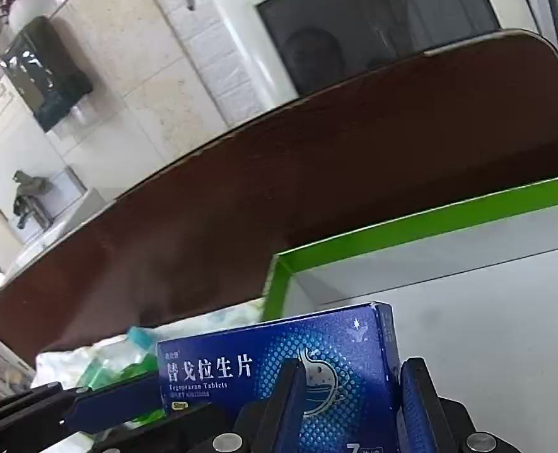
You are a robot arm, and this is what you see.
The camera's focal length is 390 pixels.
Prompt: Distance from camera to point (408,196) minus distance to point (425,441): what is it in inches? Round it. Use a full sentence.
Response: Seen from the camera, point (408,196) lies further off than point (425,441) by about 8 inches.

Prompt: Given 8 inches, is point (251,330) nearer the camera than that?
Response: yes

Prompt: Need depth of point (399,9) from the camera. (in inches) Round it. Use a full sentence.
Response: In camera coordinates, point (399,9) has a depth of 9 inches.

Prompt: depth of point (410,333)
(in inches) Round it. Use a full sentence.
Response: The camera is separated from point (410,333) by 10 inches.

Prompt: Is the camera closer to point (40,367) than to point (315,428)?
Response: no

